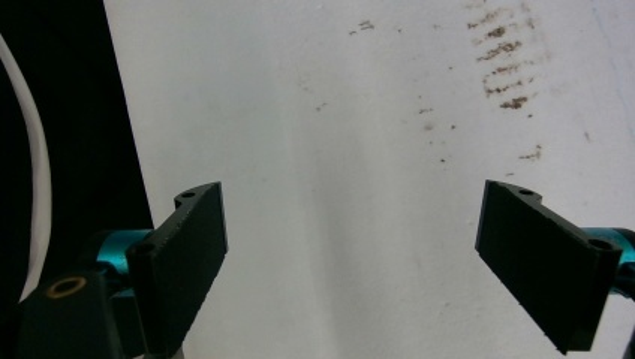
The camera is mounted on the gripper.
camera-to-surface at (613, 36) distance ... 198 mm
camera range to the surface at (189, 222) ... 79 mm
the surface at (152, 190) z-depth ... 210 mm
